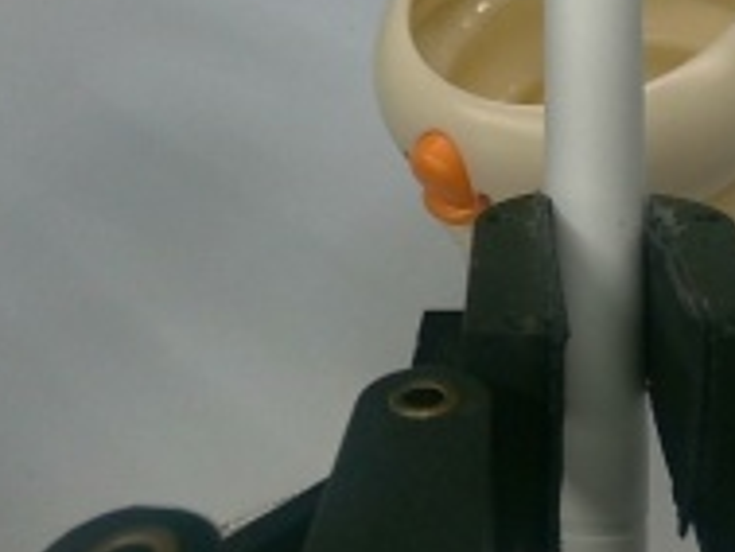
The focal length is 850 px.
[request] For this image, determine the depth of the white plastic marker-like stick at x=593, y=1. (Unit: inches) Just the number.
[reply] 3.3
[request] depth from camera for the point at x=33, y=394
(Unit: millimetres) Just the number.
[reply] 303
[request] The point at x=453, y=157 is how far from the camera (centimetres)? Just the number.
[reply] 16.4
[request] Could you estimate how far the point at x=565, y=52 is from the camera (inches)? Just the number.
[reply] 3.4
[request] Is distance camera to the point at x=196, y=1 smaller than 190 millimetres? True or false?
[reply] false
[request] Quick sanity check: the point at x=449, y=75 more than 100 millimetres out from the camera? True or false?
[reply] true
